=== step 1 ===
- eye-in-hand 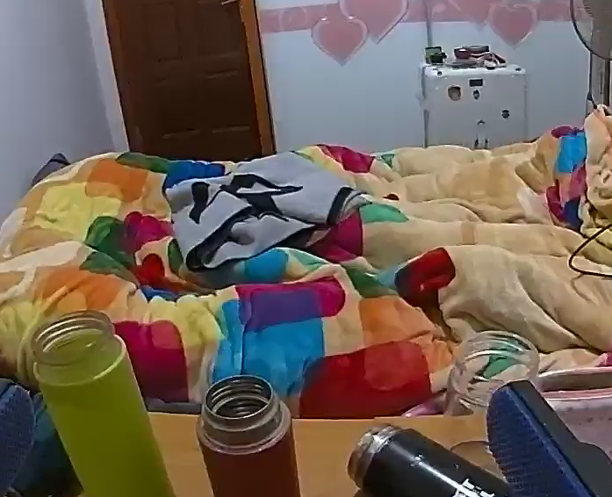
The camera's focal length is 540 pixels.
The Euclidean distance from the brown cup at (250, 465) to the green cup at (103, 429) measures 9.5 cm.
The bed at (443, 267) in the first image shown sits 76.3 cm from the camera.
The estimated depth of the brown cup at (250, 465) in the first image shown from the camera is 31.4 cm.
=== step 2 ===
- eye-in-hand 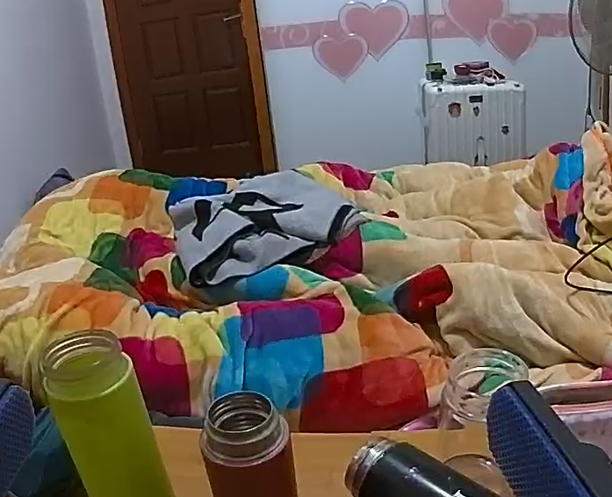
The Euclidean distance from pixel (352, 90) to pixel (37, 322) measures 183.4 cm.
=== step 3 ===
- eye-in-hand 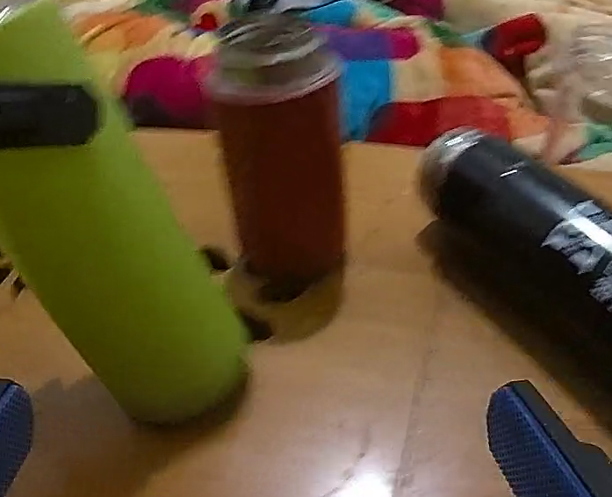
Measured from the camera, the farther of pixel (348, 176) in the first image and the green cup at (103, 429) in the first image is pixel (348, 176) in the first image.
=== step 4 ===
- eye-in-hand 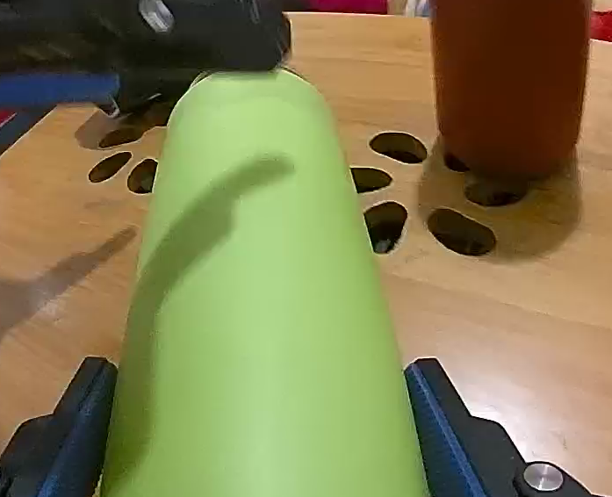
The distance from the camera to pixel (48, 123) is 31.5 cm.
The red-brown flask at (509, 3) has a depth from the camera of 14.7 cm.
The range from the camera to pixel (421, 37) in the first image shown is 212.7 cm.
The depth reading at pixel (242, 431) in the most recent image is 8.1 cm.
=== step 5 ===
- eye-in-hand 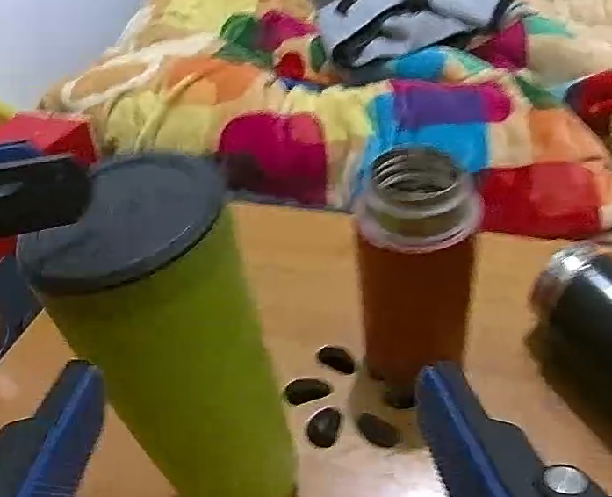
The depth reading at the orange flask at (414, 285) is 24.5 cm.
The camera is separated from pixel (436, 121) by 58.1 cm.
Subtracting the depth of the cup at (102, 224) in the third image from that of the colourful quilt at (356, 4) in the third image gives 53.6 cm.
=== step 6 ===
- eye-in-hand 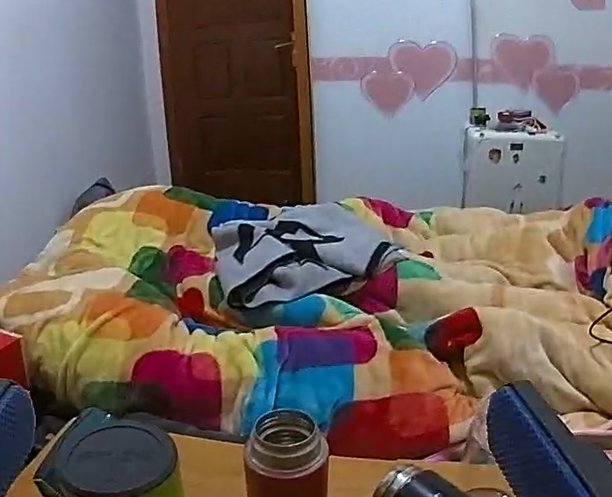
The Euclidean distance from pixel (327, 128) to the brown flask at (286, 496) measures 214.6 cm.
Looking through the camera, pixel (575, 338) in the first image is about 68.4 cm away.
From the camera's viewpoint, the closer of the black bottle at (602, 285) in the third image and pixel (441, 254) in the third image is the black bottle at (602, 285) in the third image.
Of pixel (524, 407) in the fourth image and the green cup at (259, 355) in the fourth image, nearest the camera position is the green cup at (259, 355) in the fourth image.
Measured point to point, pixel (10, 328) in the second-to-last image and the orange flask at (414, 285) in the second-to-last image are 46.0 cm apart.
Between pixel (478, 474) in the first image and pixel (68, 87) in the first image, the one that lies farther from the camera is pixel (68, 87) in the first image.
